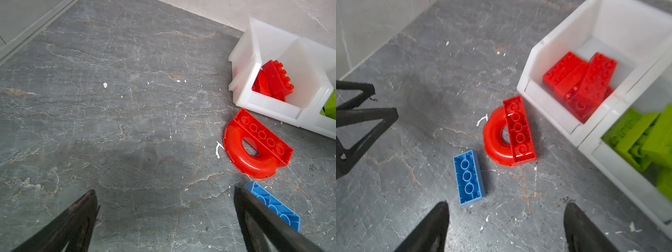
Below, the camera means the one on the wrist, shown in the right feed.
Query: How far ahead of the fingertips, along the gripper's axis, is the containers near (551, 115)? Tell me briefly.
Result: About 14.9 cm along the axis.
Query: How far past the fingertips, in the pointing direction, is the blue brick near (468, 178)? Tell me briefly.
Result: Approx. 12.3 cm.
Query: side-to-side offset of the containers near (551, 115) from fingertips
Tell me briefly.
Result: Close to 6.4 cm right.
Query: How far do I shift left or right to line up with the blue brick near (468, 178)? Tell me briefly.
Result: Close to 5.4 cm left.
